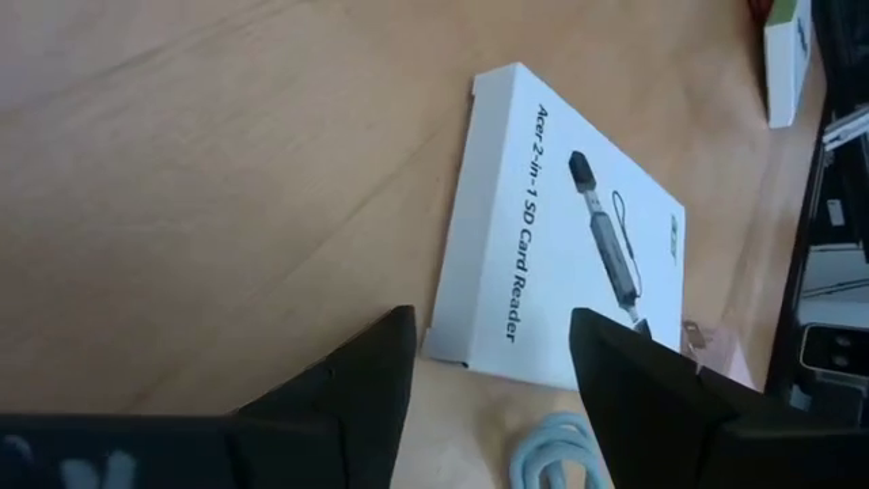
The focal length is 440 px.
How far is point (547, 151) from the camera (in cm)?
11.8
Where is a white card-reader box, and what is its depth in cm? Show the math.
Position in the image: (564, 245)
Endpoints: (544, 384), (593, 126)
Size in pixels = √((593 - 544)² + (384 - 126)²) = 263 px
True size ≈ 7.8 cm
Depth = focal length · true size / size in pixels = 440 · 7.8 / 263 = 13.0 cm
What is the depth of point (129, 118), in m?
0.072
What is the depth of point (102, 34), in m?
0.070
